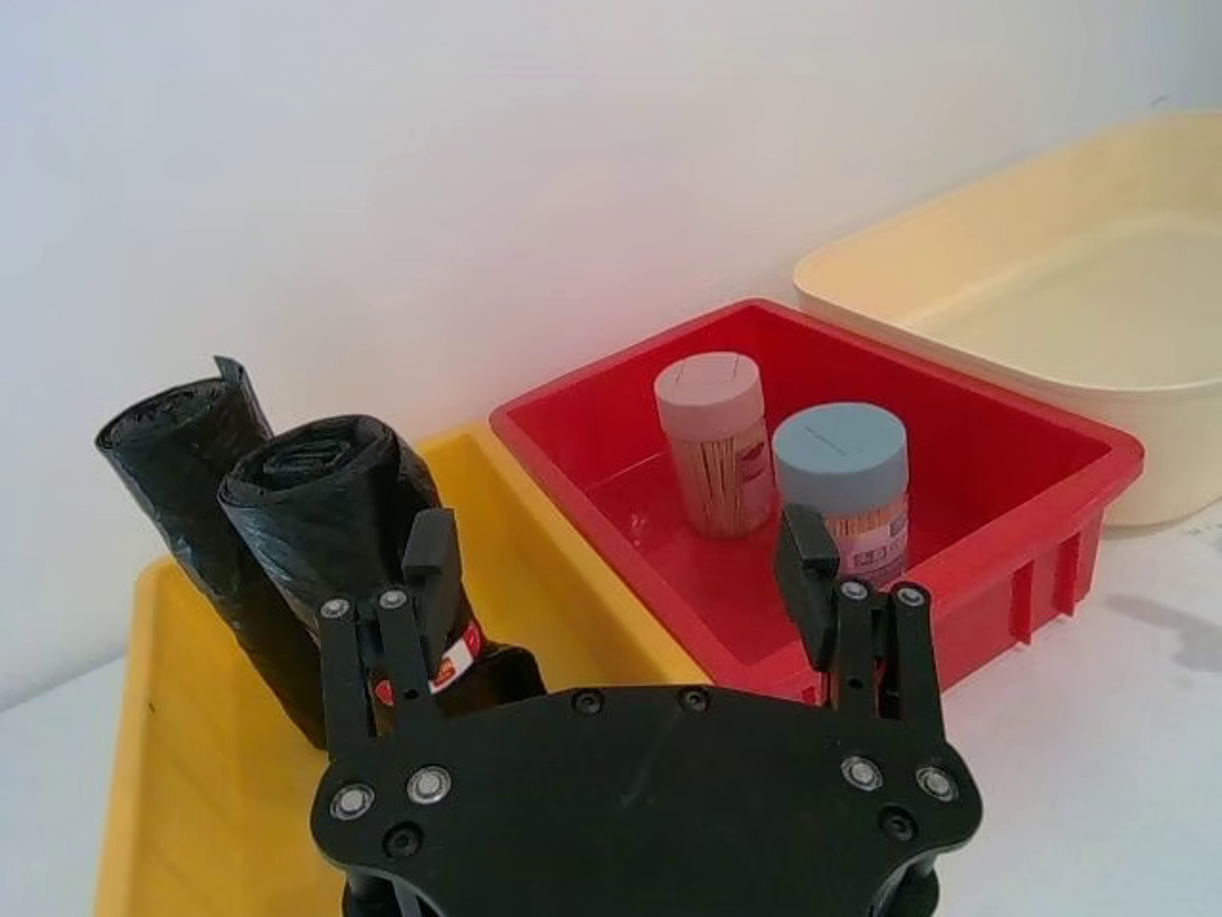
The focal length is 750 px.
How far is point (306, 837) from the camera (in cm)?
32.0
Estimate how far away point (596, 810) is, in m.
0.10
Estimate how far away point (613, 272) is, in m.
0.49
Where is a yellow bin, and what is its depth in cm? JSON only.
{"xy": [218, 774], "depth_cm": 34.6}
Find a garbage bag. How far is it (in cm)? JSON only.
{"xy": [172, 447], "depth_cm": 25.2}
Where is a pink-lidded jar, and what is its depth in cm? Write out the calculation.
Pixel: (711, 392)
Edge pixels: (702, 353), (730, 535)
Span in the image = √((730 − 702)² + (535 − 353)²) = 184 px
Real span ≈ 9.7 cm
Distance = focal length × real span ÷ span in the image = 750 × 9.7 ÷ 184 = 39.5 cm
